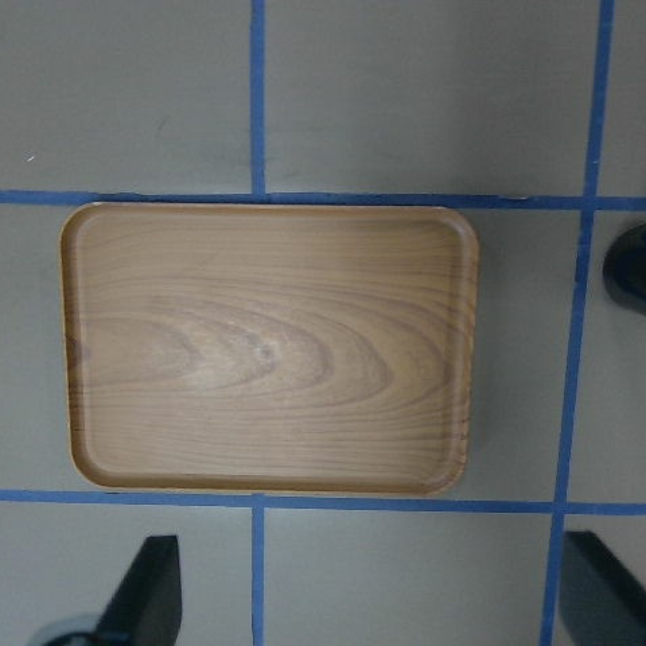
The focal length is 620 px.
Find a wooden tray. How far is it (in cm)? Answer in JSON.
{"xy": [257, 349], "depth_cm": 48.0}
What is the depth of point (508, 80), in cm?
44.3
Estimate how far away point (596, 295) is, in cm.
47.1
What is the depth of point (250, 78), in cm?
44.7
